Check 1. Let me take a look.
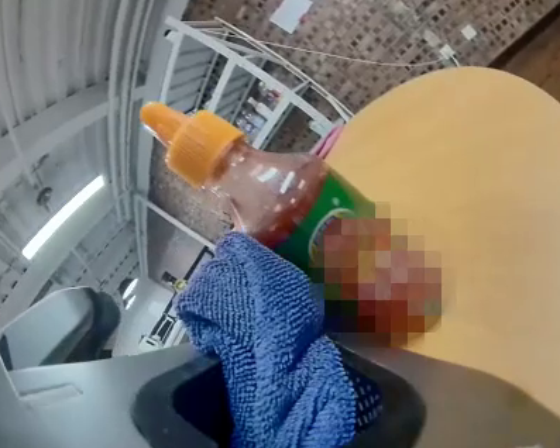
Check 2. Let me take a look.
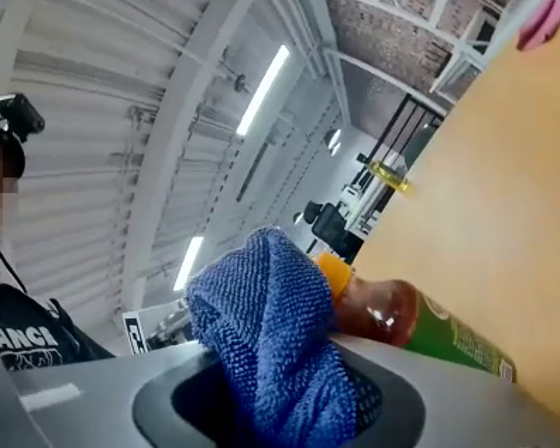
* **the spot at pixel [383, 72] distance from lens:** 9.0 ft
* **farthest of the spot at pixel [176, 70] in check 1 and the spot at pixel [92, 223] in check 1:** The spot at pixel [92, 223] in check 1
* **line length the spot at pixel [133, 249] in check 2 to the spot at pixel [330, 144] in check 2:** 14.1 ft
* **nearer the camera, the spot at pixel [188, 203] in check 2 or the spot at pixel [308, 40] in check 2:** The spot at pixel [308, 40] in check 2
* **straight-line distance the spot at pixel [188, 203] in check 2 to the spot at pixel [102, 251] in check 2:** 5.0 ft
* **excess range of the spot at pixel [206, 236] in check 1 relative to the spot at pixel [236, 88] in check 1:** 7.1 ft
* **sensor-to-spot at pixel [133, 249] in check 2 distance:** 8.6 ft
